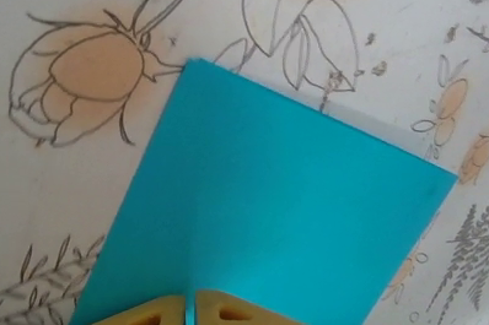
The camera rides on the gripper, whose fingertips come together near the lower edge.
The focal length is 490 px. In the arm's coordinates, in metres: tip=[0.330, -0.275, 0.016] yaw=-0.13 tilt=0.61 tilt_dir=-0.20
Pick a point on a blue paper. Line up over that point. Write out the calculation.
Blue paper: pixel (266, 202)
Going straight down, the gripper lands at: (179, 304)
Offset right in the picture ≈ 0.020 m
Offset up in the picture ≈ 0.018 m
Picture right, in the arm's axes = (cos(yaw), sin(yaw)) = (cos(-0.13), sin(-0.13)) = (0.992, -0.130)
Picture up, in the arm's axes = (-sin(yaw), cos(yaw)) = (0.130, 0.992)
Move = offset right × picture right + offset up × picture up = 0.020 × (0.992, -0.130) + 0.018 × (0.130, 0.992) = (0.022, 0.015) m
Goal = tip + move = (0.330, -0.275) + (0.022, 0.015) = (0.352, -0.260) m
Length of the move = √(0.022² + 0.015²) = 0.027 m
Already lined up (within 0.02 m)? 0.027 ≥ 0.02, so no
